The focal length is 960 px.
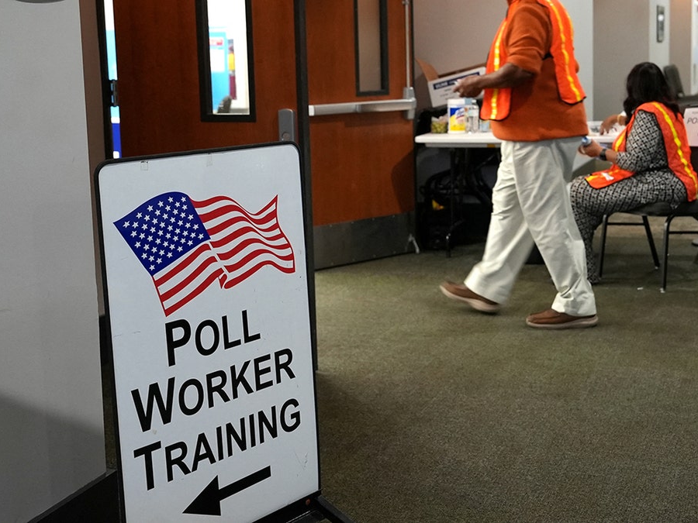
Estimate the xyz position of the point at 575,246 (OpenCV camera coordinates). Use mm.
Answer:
(992, -68, 4212)

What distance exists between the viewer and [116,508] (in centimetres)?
242

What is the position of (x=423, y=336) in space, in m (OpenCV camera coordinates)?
(0.33, 0.33, 4.22)

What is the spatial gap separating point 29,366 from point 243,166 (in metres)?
0.65

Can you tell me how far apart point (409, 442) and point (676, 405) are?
96 cm

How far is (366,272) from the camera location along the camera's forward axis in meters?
5.66

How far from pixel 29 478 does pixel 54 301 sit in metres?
0.39

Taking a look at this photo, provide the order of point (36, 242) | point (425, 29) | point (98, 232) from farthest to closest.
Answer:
point (425, 29) → point (36, 242) → point (98, 232)

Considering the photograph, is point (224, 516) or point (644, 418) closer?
point (224, 516)

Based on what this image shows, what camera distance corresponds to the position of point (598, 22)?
1163 centimetres

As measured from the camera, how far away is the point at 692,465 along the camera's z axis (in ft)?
9.11

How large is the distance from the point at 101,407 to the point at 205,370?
1.97 ft

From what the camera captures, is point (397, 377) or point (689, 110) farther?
point (689, 110)

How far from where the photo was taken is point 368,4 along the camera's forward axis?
226 inches

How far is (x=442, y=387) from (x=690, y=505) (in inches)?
46.1

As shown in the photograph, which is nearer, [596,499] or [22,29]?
[22,29]

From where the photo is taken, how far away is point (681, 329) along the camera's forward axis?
13.8 ft

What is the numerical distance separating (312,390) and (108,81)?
2.59 metres

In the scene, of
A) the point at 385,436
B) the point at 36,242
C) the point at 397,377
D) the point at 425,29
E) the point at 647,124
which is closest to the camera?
the point at 36,242

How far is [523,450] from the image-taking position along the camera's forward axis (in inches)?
115

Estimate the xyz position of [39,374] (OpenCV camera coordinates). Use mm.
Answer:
(-678, 248, 2124)

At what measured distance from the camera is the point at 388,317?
180 inches

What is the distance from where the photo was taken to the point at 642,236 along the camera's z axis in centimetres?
638
